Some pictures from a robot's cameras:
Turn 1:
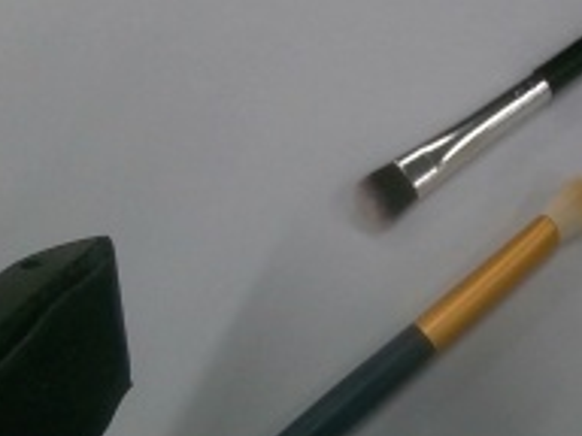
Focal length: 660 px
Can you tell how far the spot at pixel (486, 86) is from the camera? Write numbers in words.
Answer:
one hundred fifty-four millimetres
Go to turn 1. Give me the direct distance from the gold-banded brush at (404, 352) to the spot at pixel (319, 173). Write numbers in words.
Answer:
forty-five millimetres
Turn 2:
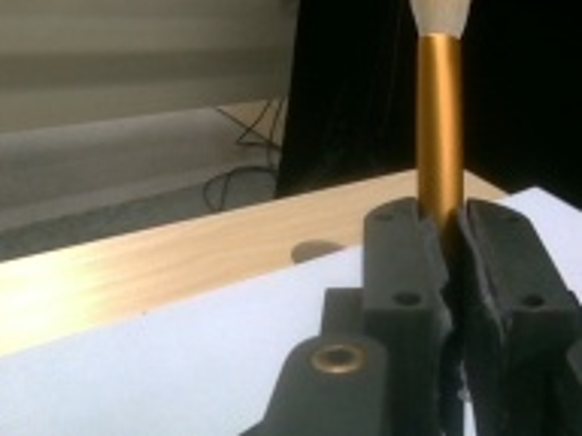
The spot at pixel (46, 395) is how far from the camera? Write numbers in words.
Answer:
three hundred five millimetres
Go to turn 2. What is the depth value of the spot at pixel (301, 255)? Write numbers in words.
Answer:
four hundred seventy-eight millimetres
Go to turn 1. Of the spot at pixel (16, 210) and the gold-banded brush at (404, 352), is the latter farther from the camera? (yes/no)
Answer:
no
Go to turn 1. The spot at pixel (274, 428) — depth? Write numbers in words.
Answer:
one hundred twenty-seven millimetres
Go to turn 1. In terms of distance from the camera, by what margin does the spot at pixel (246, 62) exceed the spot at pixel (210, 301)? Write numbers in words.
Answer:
twenty-three millimetres
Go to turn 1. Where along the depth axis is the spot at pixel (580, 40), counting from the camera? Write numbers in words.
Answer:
one hundred fifty millimetres
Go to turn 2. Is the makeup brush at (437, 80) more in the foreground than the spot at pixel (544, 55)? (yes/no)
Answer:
yes
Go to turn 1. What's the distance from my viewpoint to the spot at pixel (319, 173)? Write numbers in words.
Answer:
one hundred forty-eight millimetres
